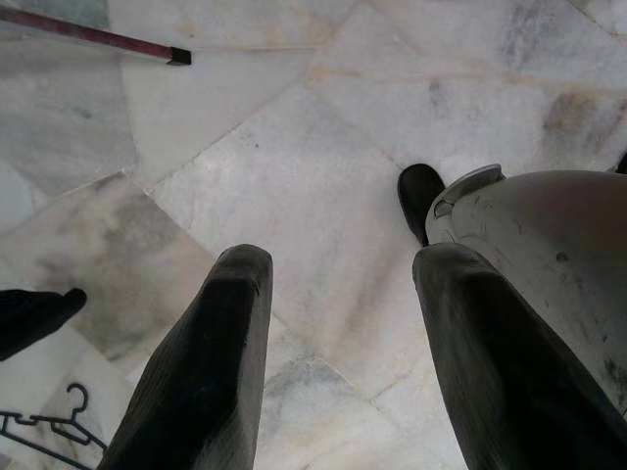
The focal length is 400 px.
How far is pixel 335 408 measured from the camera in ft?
2.214

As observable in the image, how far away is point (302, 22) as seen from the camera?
586mm

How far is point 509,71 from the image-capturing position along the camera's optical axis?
568mm

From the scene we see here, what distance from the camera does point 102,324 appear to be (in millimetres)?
718

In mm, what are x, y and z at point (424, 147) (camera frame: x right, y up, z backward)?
(157, 141, -594)

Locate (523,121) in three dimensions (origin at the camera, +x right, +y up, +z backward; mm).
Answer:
(296, 175, -576)

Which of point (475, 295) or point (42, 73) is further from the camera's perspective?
point (42, 73)

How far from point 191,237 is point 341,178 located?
0.878 ft

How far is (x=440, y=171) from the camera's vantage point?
1.955 feet

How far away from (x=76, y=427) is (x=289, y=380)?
0.444 meters

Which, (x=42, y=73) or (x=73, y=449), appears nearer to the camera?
(x=42, y=73)

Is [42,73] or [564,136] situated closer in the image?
[564,136]

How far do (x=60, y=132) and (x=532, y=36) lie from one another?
29.97 inches

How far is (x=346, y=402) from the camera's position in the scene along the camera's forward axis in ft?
2.198

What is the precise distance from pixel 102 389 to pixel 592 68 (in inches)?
37.99

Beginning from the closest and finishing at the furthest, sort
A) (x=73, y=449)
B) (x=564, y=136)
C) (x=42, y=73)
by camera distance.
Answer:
(x=564, y=136) → (x=42, y=73) → (x=73, y=449)

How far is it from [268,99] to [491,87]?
32.9 cm

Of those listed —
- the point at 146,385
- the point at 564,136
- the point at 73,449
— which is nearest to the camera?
the point at 146,385

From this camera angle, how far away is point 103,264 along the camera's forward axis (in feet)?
2.291

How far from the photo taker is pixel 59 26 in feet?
1.473

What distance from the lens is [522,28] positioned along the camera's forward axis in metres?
0.559

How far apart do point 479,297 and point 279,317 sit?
2.012ft

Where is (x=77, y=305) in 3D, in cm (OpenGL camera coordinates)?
(-43.0, -11.4, -70.1)
